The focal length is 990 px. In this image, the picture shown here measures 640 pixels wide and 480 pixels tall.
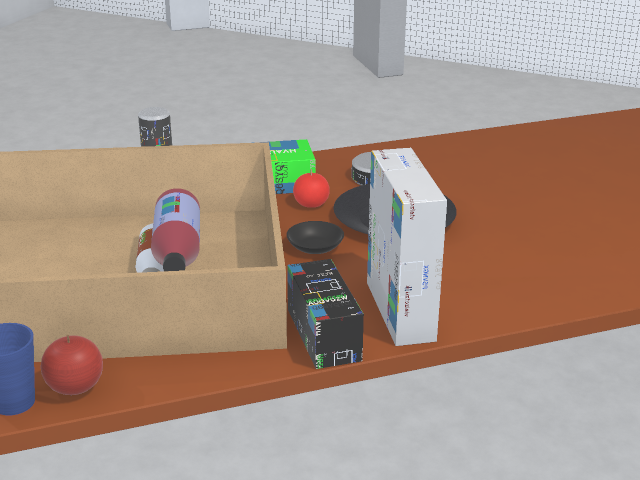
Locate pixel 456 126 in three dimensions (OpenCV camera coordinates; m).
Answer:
(0.502, -0.417, 3.637)

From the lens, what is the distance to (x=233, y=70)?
4163mm

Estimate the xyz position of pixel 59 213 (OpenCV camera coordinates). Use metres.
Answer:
(-0.420, -0.043, 1.597)

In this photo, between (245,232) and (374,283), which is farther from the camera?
(245,232)

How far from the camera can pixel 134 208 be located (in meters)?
1.61

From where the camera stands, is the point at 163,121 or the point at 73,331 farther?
the point at 163,121

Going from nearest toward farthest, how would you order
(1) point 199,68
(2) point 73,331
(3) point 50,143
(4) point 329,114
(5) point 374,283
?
(2) point 73,331
(5) point 374,283
(3) point 50,143
(4) point 329,114
(1) point 199,68

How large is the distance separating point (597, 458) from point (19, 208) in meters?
1.27

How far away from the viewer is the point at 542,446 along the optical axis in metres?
2.10

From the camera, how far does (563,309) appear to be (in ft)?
4.52

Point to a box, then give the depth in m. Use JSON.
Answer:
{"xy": [325, 313], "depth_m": 1.232}

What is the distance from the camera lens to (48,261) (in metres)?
1.48

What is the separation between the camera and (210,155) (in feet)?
5.16

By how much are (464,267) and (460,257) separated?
30 millimetres

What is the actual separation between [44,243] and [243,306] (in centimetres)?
43.6

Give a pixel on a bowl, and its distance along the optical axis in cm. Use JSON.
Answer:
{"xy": [315, 236], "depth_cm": 154.8}

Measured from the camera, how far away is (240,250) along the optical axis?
59.55 inches

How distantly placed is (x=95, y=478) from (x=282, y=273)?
976mm

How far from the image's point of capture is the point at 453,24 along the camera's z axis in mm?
4195
